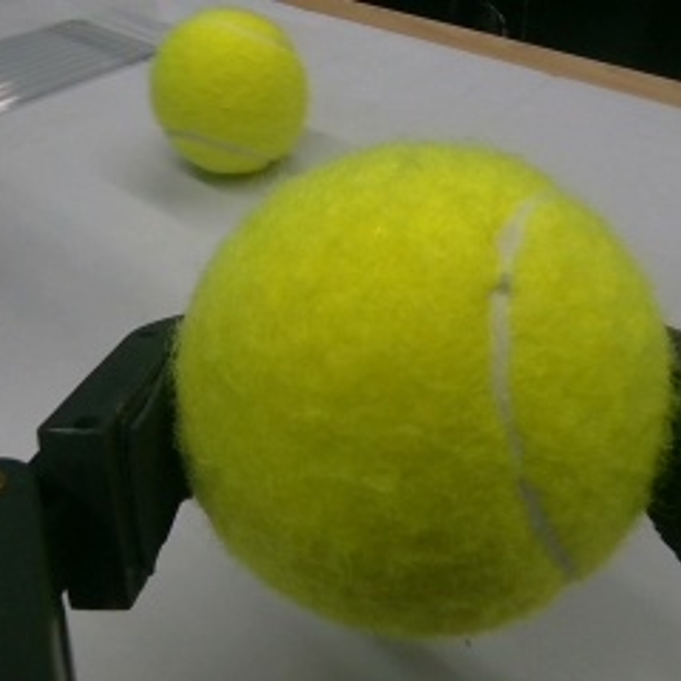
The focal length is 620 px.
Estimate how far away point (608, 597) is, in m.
0.145
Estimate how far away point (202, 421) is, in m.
0.073
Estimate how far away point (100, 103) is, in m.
0.327
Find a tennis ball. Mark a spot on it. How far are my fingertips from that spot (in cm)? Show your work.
Where the fingertips would meet: pixel (402, 387), depth ≈ 11.2 cm
Tennis ball: pixel (424, 356), depth ≈ 6.2 cm
Ahead = object depth - fingertip depth = 6.2 - 11.2 = -5.0 cm
Right of the fingertips ≈ -0.2 cm
Down from the fingertips ≈ -0.7 cm
Straight-line distance = sqrt(ahead^2 + right^2 + down^2) = sqrt((-5.0)^2 + (-0.2)^2 + (-0.7)^2) = 5.1 cm
